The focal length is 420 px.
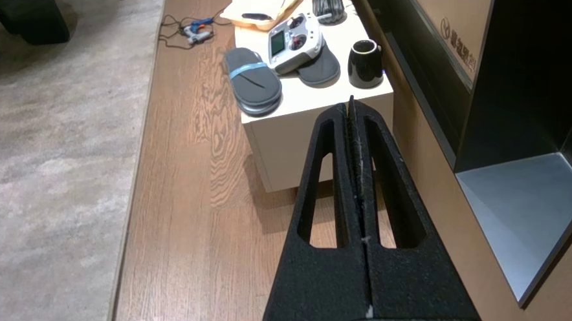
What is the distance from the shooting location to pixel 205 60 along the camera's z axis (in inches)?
73.30

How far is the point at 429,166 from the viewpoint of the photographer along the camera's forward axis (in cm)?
103.4

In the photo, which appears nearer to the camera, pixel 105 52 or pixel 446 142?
pixel 446 142

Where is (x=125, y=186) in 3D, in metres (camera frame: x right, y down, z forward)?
(-0.553, 0.083, 1.469)

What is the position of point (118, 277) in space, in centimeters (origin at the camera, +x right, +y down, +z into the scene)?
(-48.6, 33.6, 125.4)

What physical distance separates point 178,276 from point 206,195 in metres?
0.277

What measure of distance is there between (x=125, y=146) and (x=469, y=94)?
1.259 meters

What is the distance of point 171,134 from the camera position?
1.599 meters

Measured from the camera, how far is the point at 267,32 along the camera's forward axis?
121.6 centimetres

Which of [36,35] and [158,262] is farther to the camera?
[36,35]

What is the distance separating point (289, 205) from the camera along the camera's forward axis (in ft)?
4.302

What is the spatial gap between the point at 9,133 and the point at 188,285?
1.111 metres

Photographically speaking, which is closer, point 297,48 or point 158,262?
point 297,48

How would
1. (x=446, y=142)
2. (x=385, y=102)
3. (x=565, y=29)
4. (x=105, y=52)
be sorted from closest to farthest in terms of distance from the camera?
(x=565, y=29) < (x=446, y=142) < (x=385, y=102) < (x=105, y=52)

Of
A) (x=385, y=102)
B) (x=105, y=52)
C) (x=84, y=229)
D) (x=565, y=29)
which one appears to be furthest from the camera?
(x=105, y=52)

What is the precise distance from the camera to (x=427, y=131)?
991 mm

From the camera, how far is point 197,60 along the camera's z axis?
1872mm

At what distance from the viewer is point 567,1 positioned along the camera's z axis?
603mm

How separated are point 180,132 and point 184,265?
1.806 ft

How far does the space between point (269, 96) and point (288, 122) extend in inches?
3.19

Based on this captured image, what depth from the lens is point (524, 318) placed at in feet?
2.202

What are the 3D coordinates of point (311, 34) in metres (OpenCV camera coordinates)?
(0.061, -0.326, 1.050)

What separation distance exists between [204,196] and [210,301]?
35.6 centimetres
